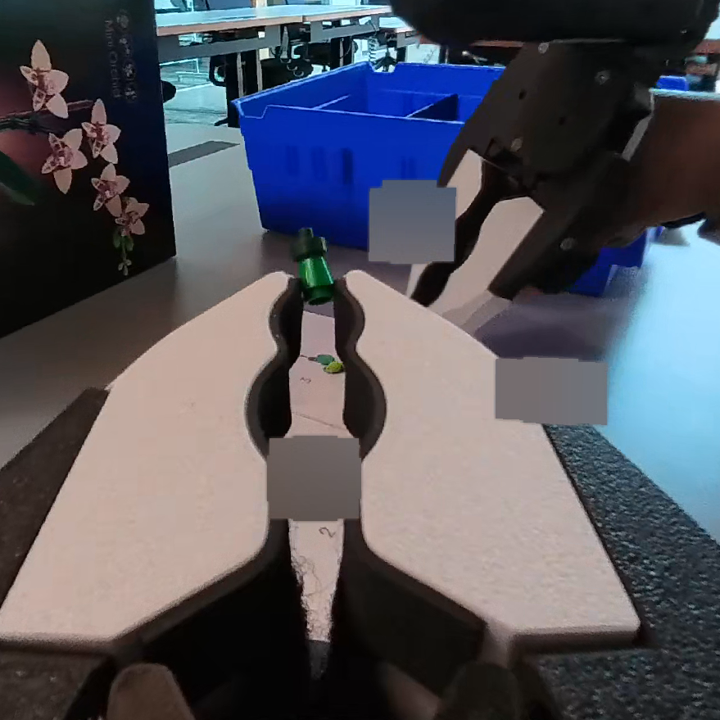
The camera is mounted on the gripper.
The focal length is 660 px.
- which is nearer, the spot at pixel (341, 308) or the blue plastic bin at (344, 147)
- the spot at pixel (341, 308)
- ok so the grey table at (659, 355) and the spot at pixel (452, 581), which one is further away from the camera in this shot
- the grey table at (659, 355)
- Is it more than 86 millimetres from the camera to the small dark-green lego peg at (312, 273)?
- yep
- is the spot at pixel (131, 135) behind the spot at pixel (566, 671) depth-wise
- yep
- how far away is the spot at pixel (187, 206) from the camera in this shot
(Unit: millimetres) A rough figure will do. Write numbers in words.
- five hundred eighty-seven millimetres
